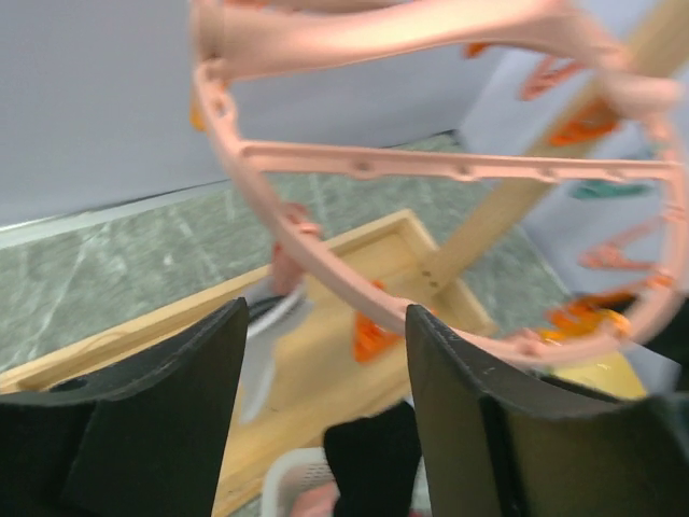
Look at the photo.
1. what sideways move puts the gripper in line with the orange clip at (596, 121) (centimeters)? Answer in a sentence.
Measured left/right from the fingertips, the orange clip at (596, 121) sits 22.4 centimeters right.
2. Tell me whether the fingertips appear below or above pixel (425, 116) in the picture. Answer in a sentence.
In the picture, the fingertips are below pixel (425, 116).
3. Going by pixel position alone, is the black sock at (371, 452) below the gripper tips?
Yes.
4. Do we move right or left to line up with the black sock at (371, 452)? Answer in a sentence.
Compared with the jaws, the black sock at (371, 452) is off to the right.
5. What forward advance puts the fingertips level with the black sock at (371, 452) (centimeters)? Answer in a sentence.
Along where the gripper points, the separation between its tips and the black sock at (371, 452) is 2.1 centimeters.
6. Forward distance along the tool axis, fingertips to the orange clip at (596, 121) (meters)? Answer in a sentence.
In the pointing direction, the distance still to close between the jaws and the orange clip at (596, 121) is 0.247 meters.
